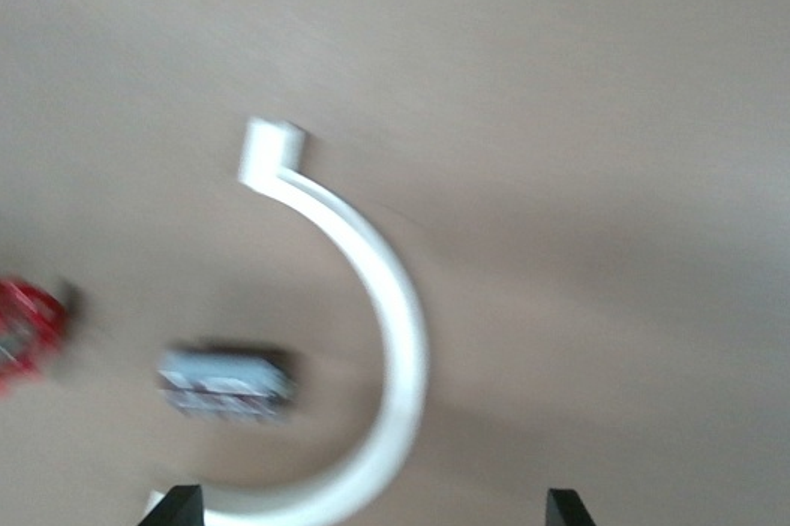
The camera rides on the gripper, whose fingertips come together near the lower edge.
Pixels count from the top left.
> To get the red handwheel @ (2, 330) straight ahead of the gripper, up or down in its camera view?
up
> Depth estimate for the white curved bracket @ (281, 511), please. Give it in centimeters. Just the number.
26.2
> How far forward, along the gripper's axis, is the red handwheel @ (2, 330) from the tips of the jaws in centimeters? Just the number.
7.7
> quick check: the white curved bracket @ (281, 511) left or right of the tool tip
left
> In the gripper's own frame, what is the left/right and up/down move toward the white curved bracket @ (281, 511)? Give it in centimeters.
left: 4.9, down: 4.2
